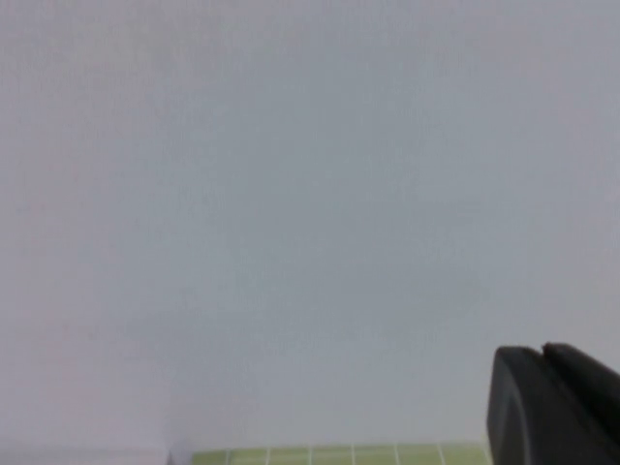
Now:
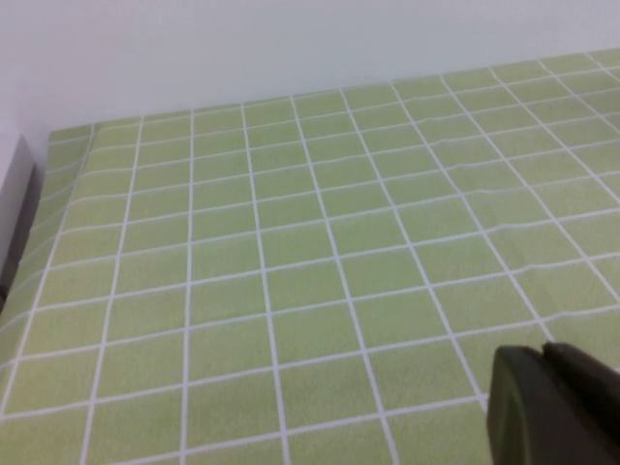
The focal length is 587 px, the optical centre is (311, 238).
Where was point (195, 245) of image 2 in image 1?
out of view
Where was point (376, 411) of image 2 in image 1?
out of view
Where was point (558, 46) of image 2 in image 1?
out of view
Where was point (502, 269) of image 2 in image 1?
out of view
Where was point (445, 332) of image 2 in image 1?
out of view
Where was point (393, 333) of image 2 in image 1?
out of view
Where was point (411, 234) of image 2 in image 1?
out of view
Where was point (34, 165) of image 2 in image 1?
out of view
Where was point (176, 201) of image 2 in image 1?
out of view
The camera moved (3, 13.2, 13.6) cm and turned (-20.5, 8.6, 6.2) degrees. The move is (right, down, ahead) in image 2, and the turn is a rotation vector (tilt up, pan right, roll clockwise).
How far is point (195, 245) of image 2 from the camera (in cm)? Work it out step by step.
Same point in image 1: out of view, so can't triangulate
Depth by eye ≈ 44.6 cm
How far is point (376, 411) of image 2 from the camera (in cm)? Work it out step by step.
Same point in image 1: out of view, so can't triangulate
Depth by eye ≈ 31.5 cm
